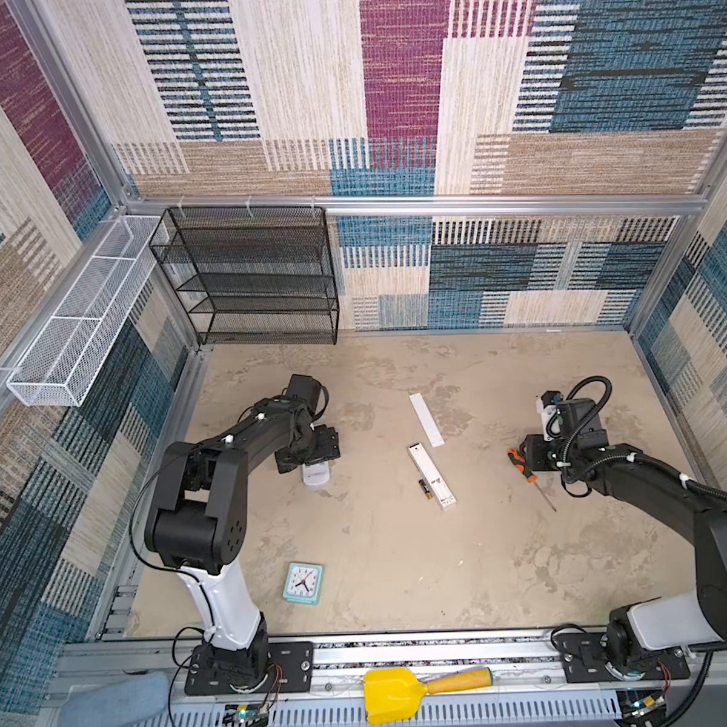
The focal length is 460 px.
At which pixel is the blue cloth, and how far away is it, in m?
(119, 701), 0.685 m
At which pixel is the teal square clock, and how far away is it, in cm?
(303, 580), 81.4 cm
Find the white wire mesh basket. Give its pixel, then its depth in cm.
(57, 371), 70.9 cm
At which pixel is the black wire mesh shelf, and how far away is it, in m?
(243, 275), 1.129 m
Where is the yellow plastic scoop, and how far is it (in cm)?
(392, 696), 71.2 cm
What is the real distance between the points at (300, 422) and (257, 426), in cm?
11.6
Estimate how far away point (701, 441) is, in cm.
103.5
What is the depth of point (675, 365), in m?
1.124
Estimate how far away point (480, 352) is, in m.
1.208
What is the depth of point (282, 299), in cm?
119.5
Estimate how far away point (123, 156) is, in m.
0.893
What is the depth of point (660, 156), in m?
0.930
